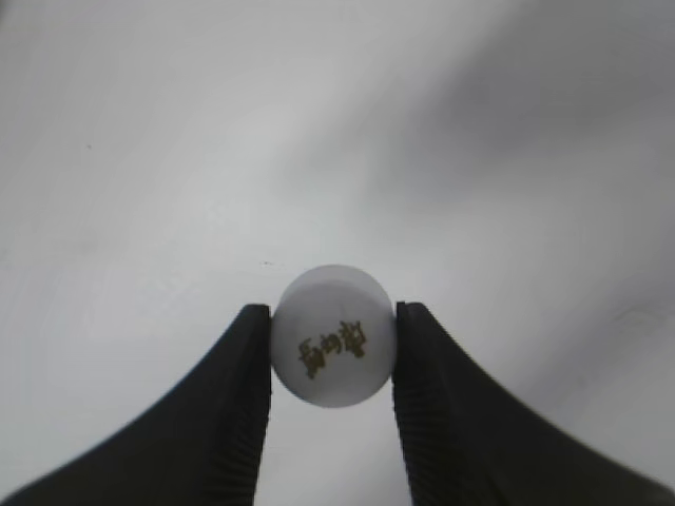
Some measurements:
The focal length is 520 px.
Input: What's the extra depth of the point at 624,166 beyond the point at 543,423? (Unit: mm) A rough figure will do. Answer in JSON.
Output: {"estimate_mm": 74}
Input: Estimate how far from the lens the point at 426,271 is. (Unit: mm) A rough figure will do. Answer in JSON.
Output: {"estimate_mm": 166}
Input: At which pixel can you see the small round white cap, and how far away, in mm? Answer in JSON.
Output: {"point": [332, 349], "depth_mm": 100}
